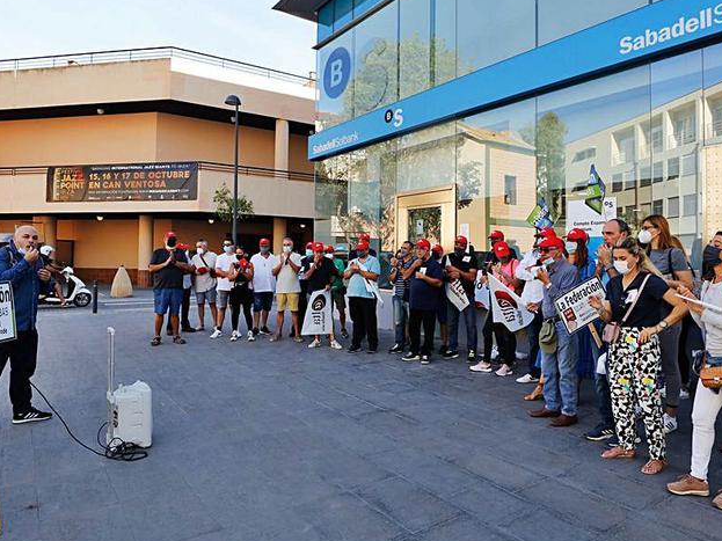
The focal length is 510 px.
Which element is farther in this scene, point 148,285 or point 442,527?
point 148,285

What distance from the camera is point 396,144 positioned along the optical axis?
11.4 metres

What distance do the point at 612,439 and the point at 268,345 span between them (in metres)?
6.32

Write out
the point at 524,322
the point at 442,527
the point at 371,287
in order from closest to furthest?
the point at 442,527, the point at 524,322, the point at 371,287

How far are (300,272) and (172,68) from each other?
17191 millimetres

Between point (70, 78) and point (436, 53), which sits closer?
point (436, 53)

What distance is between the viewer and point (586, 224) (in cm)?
773

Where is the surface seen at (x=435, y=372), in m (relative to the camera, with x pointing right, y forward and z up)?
(1.09, 7.46, -1.50)

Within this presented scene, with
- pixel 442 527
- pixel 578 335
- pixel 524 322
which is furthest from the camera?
pixel 524 322

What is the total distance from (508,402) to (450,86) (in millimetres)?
6368

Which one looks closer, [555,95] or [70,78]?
[555,95]

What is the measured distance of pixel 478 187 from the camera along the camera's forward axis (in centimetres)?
957

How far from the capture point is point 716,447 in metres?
4.55

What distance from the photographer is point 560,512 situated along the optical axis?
3341 mm

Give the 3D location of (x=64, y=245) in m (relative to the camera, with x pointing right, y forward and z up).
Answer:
(-16.18, 27.48, 1.39)

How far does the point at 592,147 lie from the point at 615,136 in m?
0.37

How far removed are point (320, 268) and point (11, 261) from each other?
17.6 ft

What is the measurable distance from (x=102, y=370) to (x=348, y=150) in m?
7.69

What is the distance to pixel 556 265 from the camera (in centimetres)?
531

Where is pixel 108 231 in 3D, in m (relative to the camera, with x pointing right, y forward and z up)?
(-13.98, 27.90, 2.18)

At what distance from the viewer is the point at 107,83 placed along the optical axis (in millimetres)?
23354

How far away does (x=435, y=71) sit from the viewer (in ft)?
34.3

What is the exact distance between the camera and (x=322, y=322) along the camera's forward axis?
9512 mm
